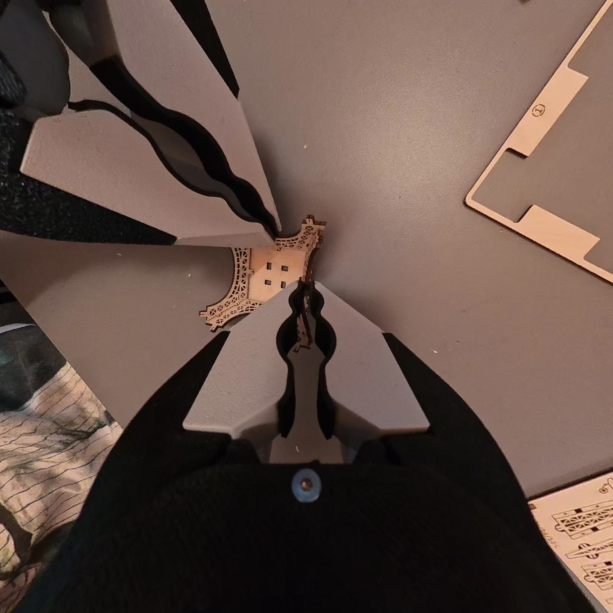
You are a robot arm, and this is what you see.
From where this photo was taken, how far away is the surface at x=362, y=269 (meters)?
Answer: roughly 0.155 m
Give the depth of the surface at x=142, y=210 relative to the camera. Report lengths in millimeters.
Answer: roughly 83 mm
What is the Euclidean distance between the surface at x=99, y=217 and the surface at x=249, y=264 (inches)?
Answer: roughly 3.8 in
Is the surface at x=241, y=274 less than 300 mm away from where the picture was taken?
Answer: yes
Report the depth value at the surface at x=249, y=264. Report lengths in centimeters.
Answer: roughly 17.0 cm
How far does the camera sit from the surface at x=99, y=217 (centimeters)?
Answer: roughly 7.5 cm
